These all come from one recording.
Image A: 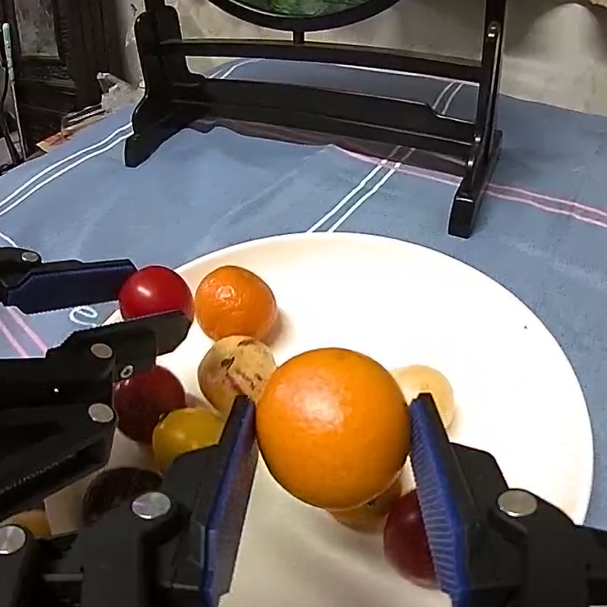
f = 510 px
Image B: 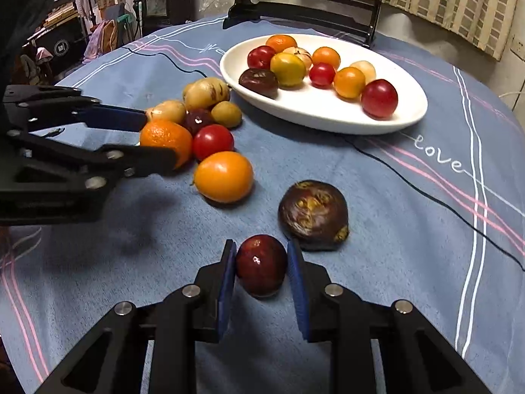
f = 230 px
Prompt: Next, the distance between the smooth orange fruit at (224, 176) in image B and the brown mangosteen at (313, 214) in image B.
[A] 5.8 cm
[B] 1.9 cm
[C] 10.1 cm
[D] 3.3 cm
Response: A

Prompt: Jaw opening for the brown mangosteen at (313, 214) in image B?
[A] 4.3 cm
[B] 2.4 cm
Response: A

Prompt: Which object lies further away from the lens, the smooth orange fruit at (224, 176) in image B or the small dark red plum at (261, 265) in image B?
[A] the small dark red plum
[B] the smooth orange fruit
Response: B

